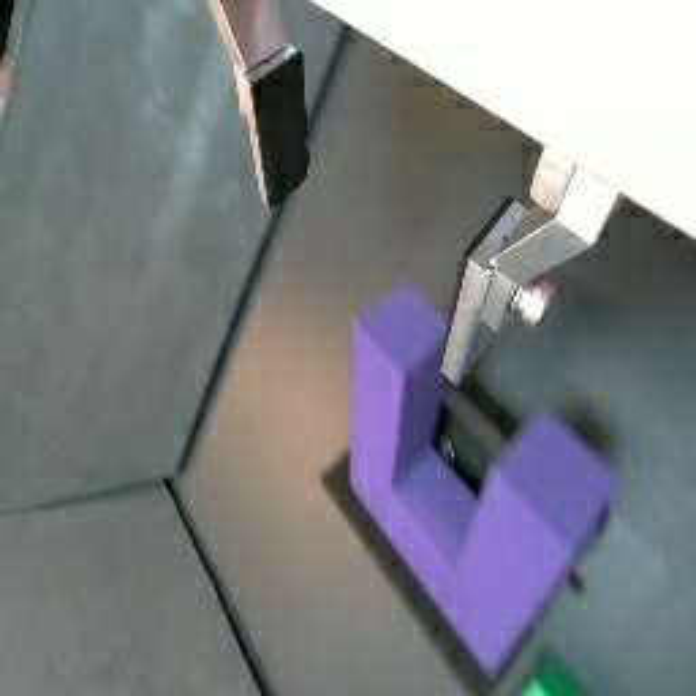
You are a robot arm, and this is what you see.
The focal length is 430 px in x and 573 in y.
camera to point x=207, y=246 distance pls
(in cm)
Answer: Close to 34.1 cm.
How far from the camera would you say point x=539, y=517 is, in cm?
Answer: Close to 13.1 cm.
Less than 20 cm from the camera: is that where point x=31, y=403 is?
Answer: No.
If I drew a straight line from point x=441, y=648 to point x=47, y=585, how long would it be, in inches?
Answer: Roughly 13.4 in.
